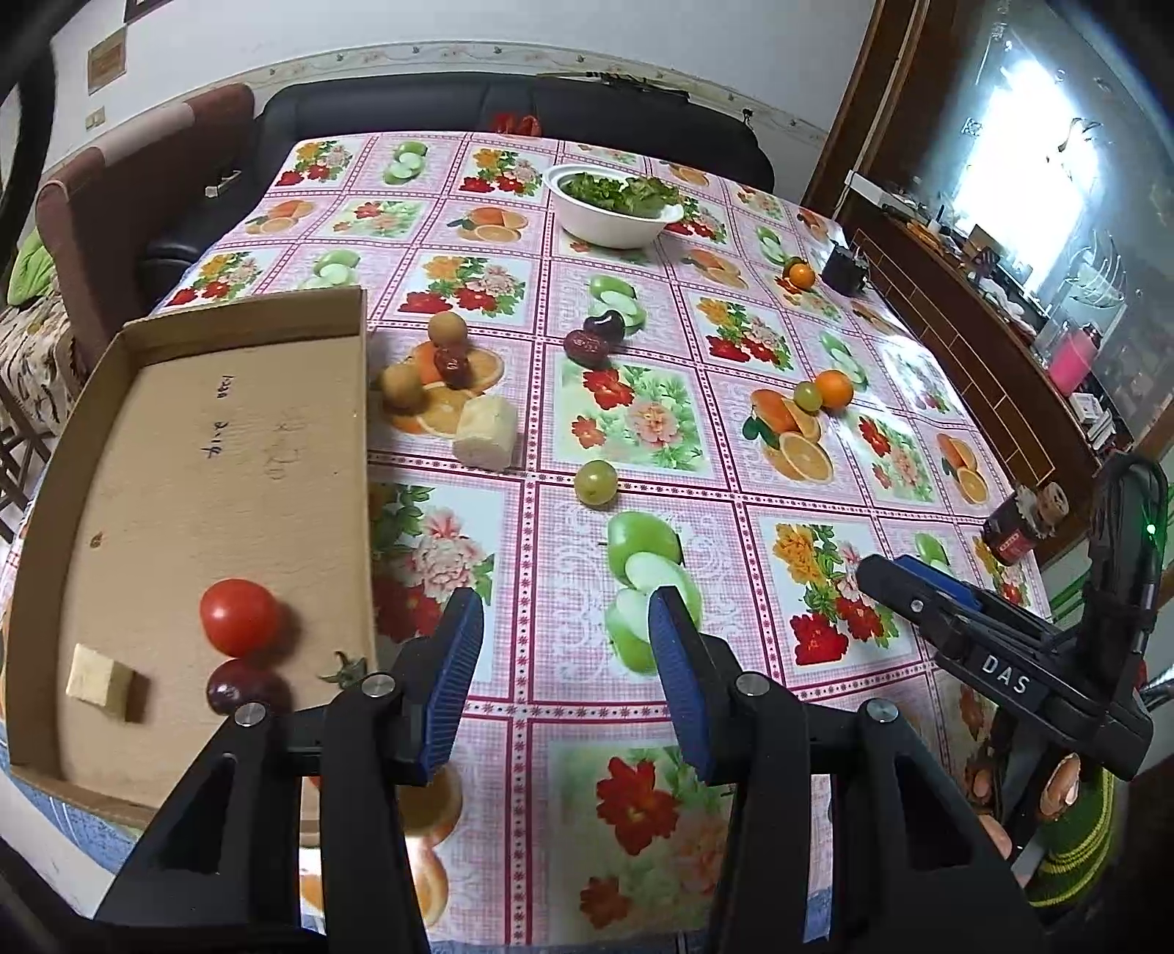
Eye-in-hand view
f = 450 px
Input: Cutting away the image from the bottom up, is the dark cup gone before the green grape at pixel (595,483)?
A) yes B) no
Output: B
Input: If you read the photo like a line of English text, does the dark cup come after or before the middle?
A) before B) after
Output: B
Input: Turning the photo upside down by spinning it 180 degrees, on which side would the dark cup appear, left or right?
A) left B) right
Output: A
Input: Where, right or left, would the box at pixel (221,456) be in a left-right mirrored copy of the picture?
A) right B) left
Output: A
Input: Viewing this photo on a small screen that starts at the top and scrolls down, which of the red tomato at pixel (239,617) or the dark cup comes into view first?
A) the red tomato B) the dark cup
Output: B
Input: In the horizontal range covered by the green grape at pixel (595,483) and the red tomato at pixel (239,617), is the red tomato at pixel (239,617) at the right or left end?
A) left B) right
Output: A
